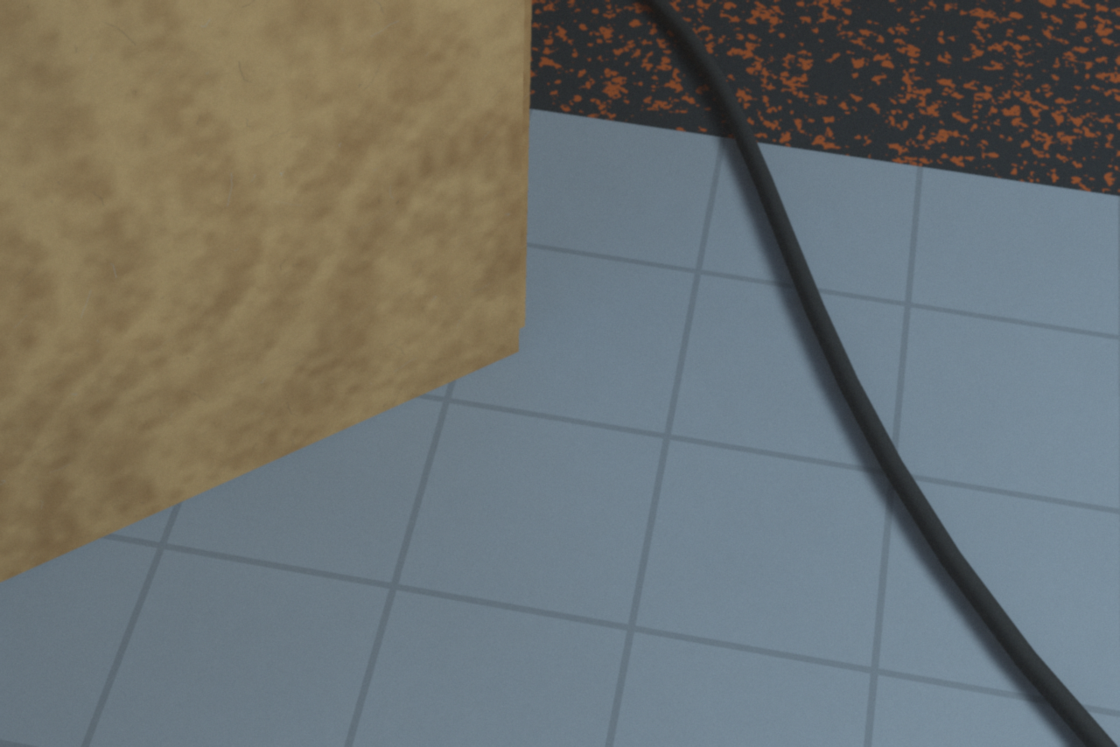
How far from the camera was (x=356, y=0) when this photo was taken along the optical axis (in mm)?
221

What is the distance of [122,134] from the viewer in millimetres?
216

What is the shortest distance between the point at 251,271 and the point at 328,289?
0.047ft

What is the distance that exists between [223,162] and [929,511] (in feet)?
0.377

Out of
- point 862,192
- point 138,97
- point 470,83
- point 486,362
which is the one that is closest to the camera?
point 138,97

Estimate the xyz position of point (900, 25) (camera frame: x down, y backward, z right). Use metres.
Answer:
(-0.065, -0.343, 0.063)

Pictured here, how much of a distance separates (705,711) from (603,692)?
0.014 m

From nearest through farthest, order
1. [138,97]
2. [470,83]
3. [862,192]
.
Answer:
[138,97]
[470,83]
[862,192]

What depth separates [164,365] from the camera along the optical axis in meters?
0.249

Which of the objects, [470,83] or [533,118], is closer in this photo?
[470,83]

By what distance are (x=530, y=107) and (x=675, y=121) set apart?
0.084 feet

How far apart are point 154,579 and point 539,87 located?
0.384 feet

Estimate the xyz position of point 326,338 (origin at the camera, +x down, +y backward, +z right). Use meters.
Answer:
(-0.005, -0.264, -0.033)

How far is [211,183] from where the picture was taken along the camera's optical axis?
0.754 ft

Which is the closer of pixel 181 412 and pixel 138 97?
pixel 138 97

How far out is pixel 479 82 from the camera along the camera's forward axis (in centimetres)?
24.3

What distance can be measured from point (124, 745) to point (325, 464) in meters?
0.052

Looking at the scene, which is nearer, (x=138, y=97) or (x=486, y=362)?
(x=138, y=97)

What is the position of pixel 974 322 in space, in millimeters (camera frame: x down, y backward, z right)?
(-8, -299, 67)

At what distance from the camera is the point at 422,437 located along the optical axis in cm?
28.2

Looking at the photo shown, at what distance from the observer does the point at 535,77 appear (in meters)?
0.332

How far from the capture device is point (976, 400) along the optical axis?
0.289 meters

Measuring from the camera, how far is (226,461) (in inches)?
10.69
